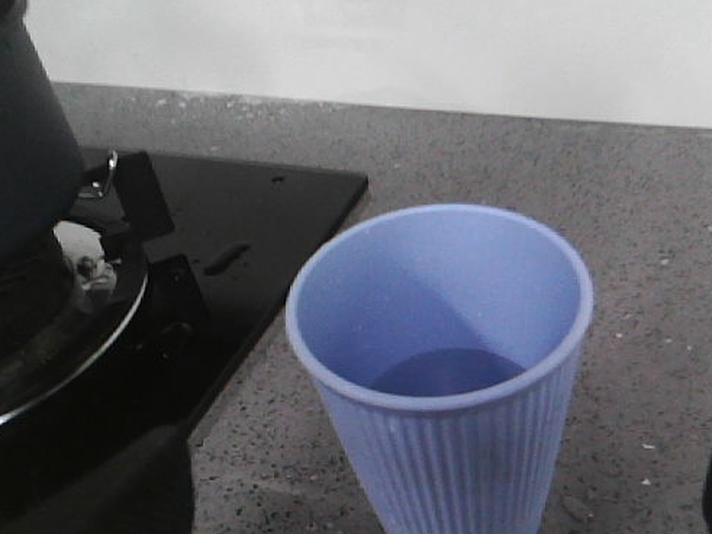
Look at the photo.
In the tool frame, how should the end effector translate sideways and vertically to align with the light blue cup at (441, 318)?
Move 0.005 m to the left and 0.024 m down.
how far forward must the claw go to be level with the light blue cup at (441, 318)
Around 0.119 m forward.
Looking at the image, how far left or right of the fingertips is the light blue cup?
0.005 m to the left.
